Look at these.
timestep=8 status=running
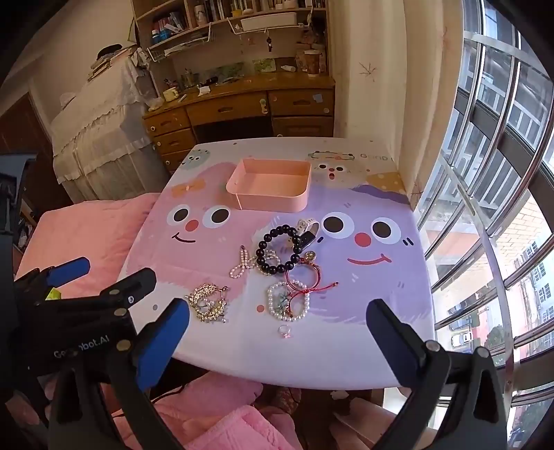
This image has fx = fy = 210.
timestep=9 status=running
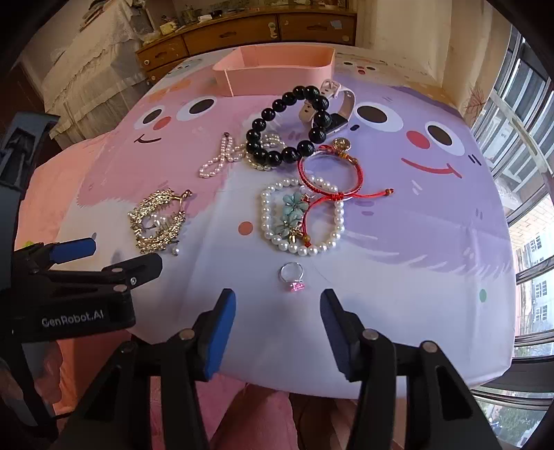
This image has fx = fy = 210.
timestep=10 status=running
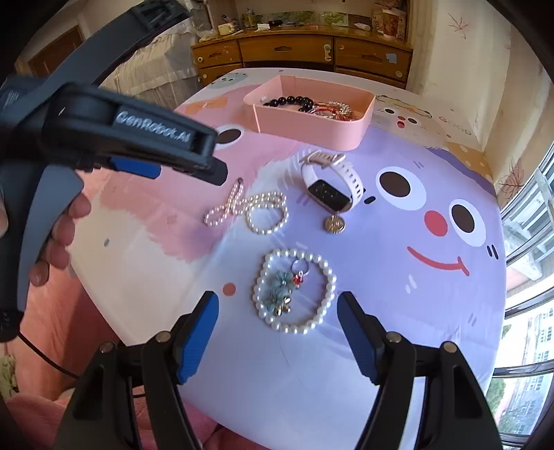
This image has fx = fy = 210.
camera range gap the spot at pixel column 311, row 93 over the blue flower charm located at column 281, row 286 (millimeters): 127
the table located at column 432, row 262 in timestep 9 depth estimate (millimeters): 143
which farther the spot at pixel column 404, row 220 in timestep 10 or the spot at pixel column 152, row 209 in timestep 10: spot at pixel column 152, row 209 in timestep 10
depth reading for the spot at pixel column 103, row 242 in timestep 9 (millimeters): 193
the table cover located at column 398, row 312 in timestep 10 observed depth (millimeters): 155
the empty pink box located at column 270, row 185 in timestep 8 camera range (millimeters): 501
